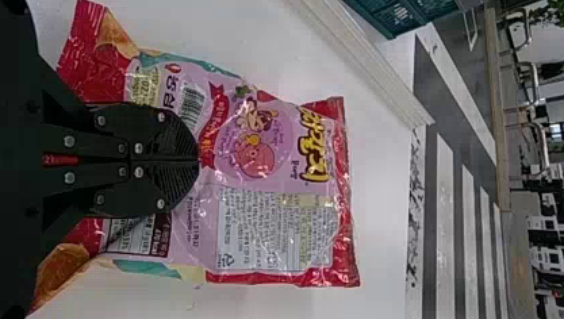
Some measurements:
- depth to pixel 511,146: 6472 millimeters.
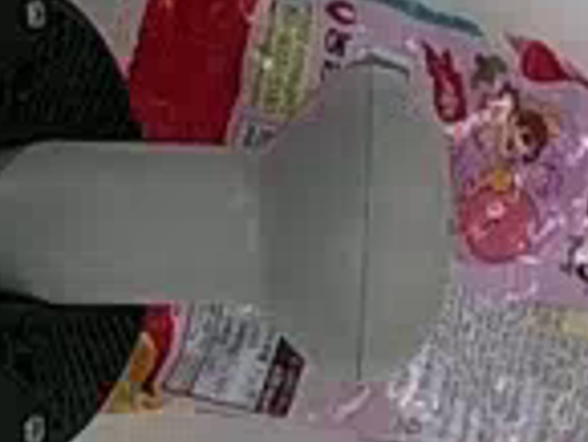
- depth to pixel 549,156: 300 millimeters.
